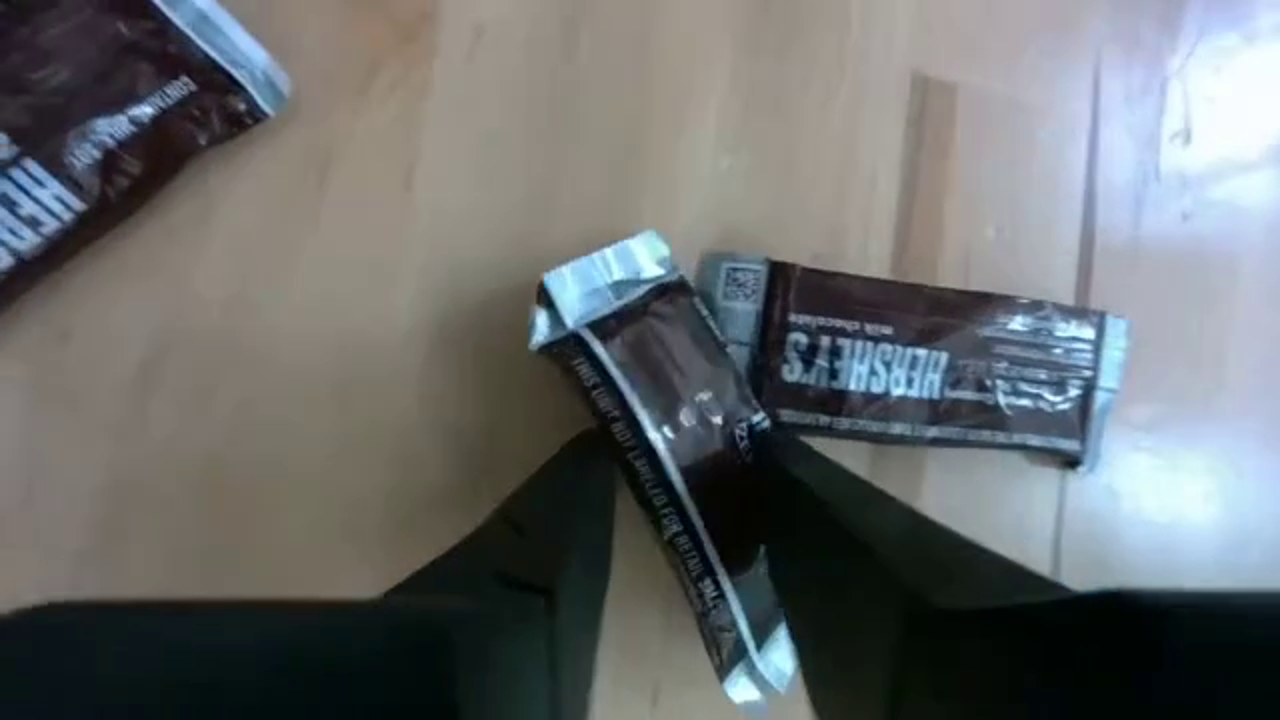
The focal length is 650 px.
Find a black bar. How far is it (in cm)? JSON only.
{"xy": [661, 433], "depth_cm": 8.5}
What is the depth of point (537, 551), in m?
0.066
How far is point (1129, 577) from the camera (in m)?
0.124
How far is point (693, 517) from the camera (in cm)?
8.7
